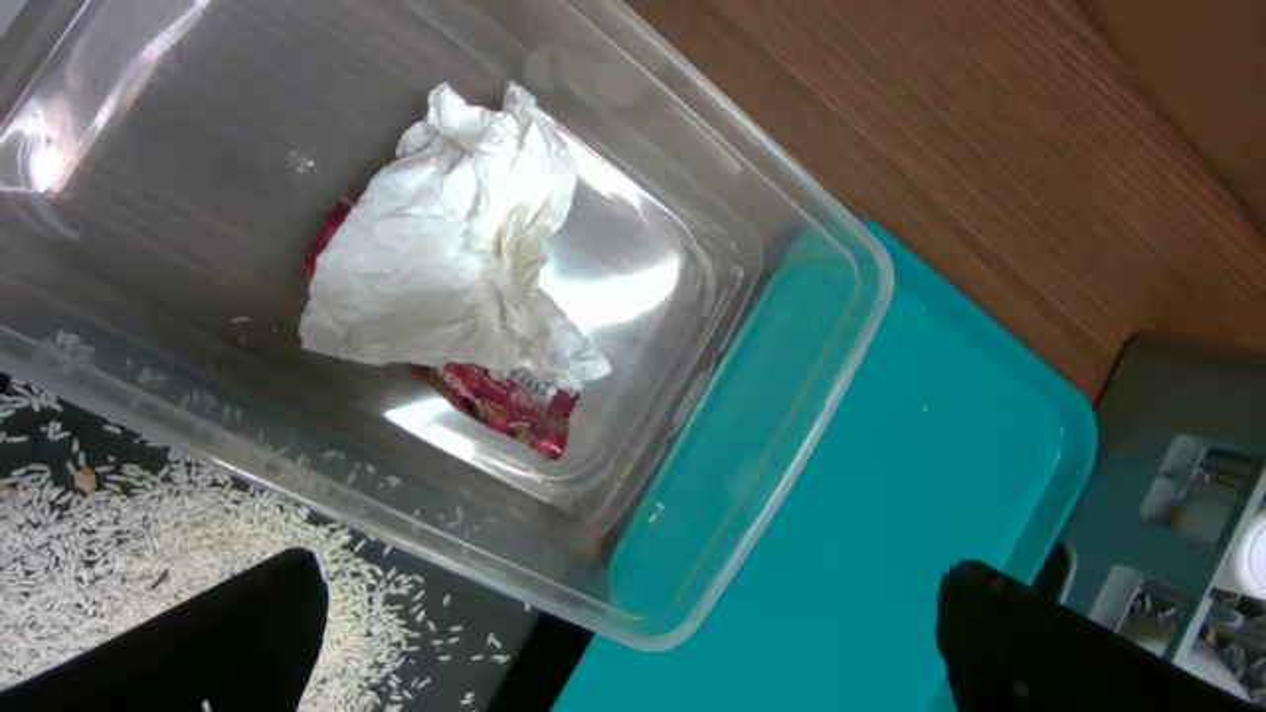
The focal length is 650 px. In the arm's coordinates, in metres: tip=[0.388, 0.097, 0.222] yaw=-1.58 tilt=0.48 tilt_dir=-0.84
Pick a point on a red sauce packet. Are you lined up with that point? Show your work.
Red sauce packet: pixel (517, 404)
Going straight down, the gripper lands at: (476, 380)
Gap right in the picture ~ 0.017 m
Gap up in the picture ~ -0.012 m
Picture right, in the arm's axes = (cos(yaw), sin(yaw)) = (cos(-1.58), sin(-1.58)) = (-0.009, -1.000)
Picture up, in the arm's axes = (-sin(yaw), cos(yaw)) = (1.000, -0.009)
Move = gap right * picture right + gap up * picture up = 0.017 * (-0.009, -1.000) + (-0.012) * (1.000, -0.009) = (-0.012, -0.017) m
Goal = tip + move = (0.388, 0.097) + (-0.012, -0.017) = (0.376, 0.080) m
Distance to move = sqrt((-0.012)**2 + (-0.017)**2) = 0.021 m
Lined up (within 0.02 m)? 0.021 >= 0.02, so no
